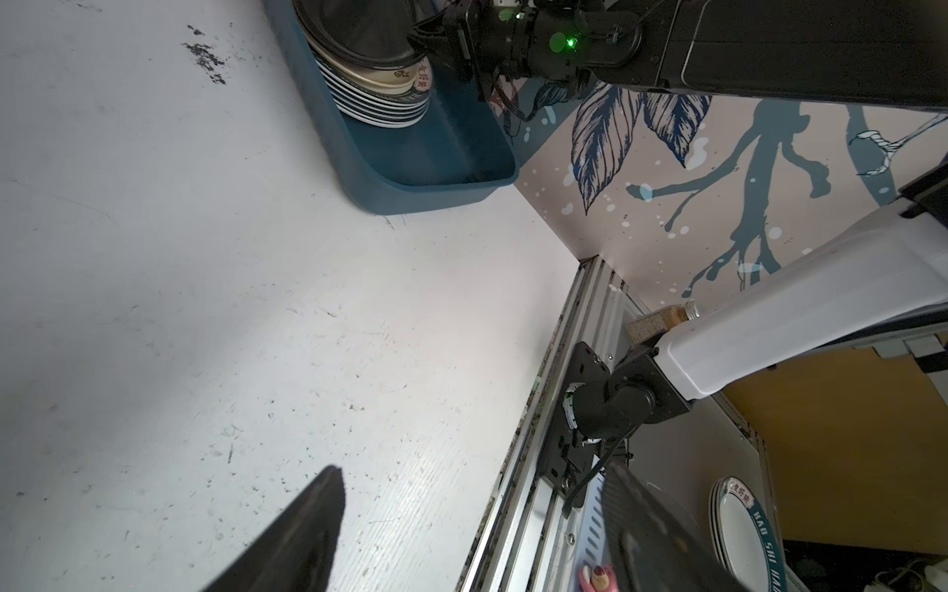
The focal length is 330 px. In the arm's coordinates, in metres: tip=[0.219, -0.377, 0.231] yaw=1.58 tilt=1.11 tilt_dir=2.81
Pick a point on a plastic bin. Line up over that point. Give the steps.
Plastic bin: at (369, 174)
Going straight down, the gripper lands at: (306, 497)
Gap right in the picture: about -0.016 m, after correcting for the viewing angle (in raw pixels, the point is right of the landing spot)
Gap up in the picture: about 0.240 m
Picture right, in the arm's axes = (cos(yaw), sin(yaw)) = (cos(1.58), sin(1.58)) = (-0.009, 1.000)
Picture up, in the arm's axes = (-sin(yaw), cos(yaw)) = (-1.000, -0.009)
Move = gap right * picture right + gap up * picture up = -0.016 * (-0.009, 1.000) + 0.240 * (-1.000, -0.009) = (-0.240, -0.018) m
New position = tip + move = (0.219, -0.377) + (-0.240, -0.018) = (-0.021, -0.395) m
Distance to move = sqrt((-0.240)^2 + (-0.018)^2) = 0.241 m
Lined up already (within 0.02 m)? 0.241 >= 0.02, so no
